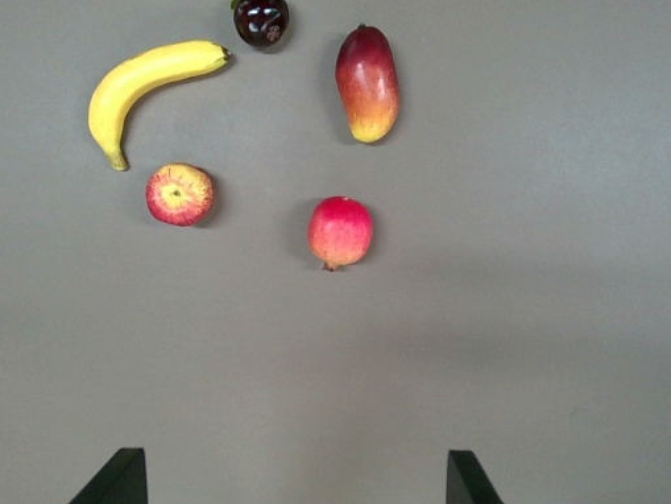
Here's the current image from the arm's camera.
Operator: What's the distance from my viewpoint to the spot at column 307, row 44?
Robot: About 61.0 cm.
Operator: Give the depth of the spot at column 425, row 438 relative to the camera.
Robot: About 67.8 cm.
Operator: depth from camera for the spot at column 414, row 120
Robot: About 62.2 cm.
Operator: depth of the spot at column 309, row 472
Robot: About 68.3 cm.
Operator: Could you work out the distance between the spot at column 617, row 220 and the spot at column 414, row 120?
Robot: About 28.3 cm.
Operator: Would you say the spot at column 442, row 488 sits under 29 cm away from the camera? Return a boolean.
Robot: False
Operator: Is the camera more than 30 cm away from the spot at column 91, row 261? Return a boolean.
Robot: True
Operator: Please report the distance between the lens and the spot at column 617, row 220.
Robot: About 63.9 cm.
